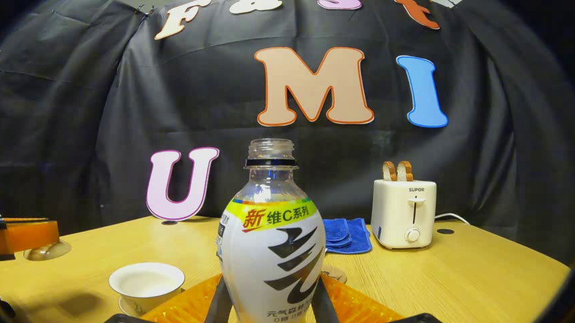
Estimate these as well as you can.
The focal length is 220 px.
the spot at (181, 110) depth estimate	781mm.
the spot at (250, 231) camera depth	88mm.
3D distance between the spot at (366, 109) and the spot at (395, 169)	255mm.
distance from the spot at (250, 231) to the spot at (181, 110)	855mm.
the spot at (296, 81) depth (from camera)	676mm.
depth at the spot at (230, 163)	755mm.
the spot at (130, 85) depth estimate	765mm.
